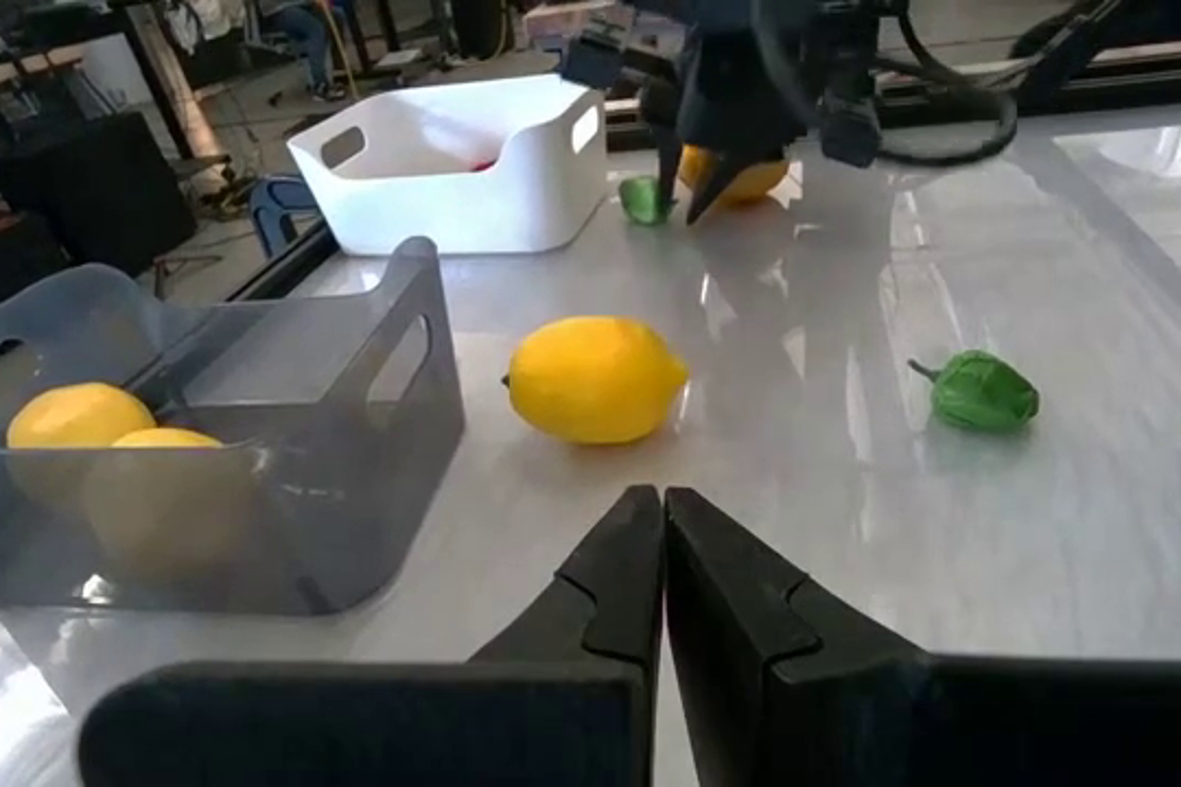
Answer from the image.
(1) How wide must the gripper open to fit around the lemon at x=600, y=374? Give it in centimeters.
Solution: about 4.8 cm
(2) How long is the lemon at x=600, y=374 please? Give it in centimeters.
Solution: about 7.0 cm
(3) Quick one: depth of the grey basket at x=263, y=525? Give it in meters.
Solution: about 0.214 m
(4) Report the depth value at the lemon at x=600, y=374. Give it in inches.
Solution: about 10.4 in
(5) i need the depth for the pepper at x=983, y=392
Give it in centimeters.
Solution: about 25.4 cm
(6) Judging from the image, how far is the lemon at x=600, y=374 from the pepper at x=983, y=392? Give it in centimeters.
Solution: about 13.9 cm
